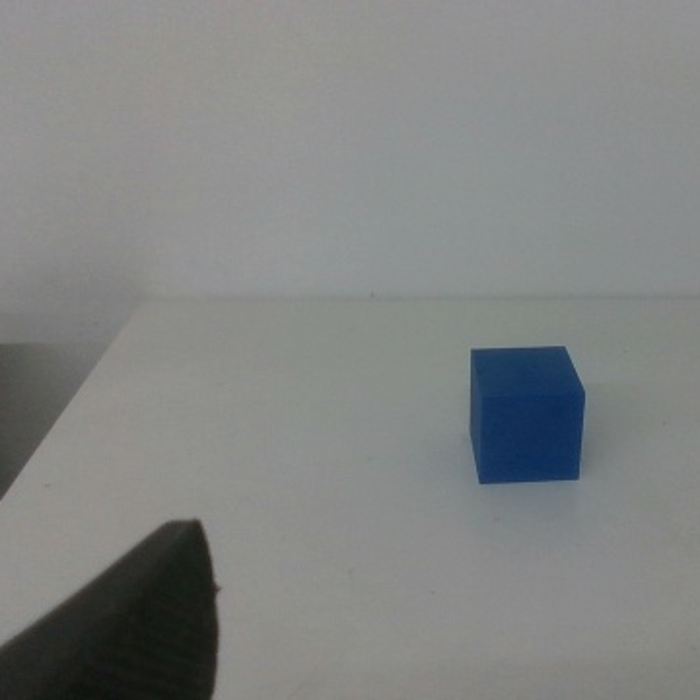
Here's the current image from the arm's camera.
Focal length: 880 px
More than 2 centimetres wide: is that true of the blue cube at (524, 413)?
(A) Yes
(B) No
(A) Yes
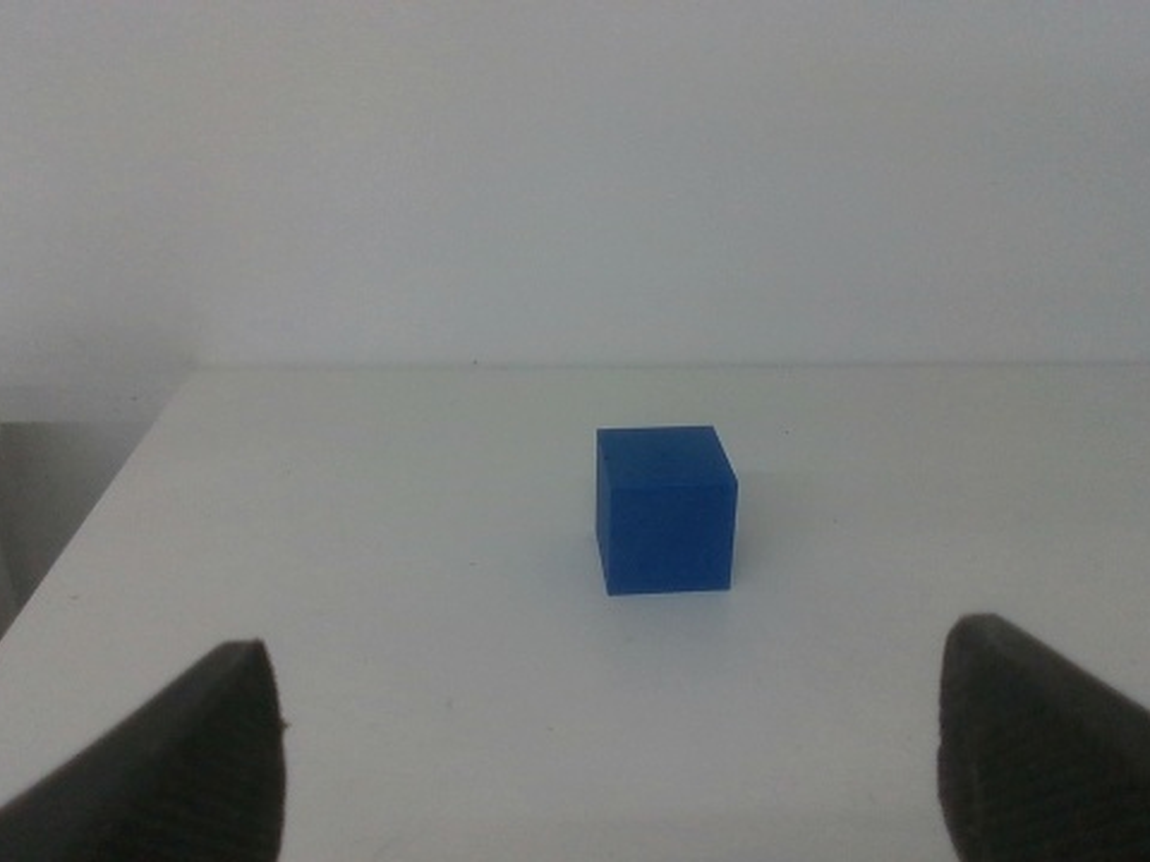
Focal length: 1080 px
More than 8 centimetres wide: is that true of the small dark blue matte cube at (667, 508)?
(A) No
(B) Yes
(A) No
